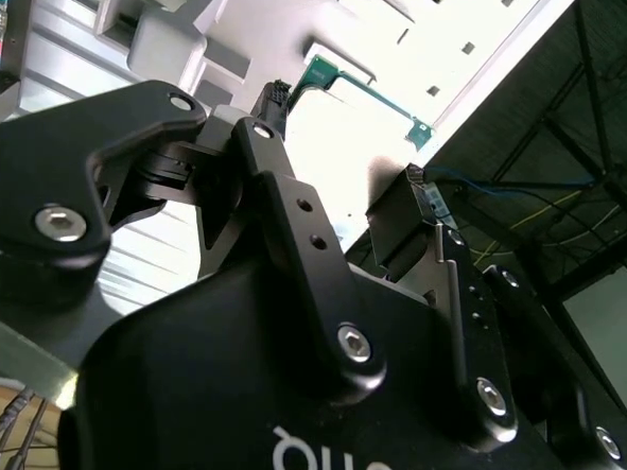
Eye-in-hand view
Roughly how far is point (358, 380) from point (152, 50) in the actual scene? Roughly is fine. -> around 0.18 m
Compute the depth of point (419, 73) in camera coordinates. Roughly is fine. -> around 0.34 m
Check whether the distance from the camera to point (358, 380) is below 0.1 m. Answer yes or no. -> yes
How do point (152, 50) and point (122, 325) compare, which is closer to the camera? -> point (122, 325)
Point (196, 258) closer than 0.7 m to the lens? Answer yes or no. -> yes
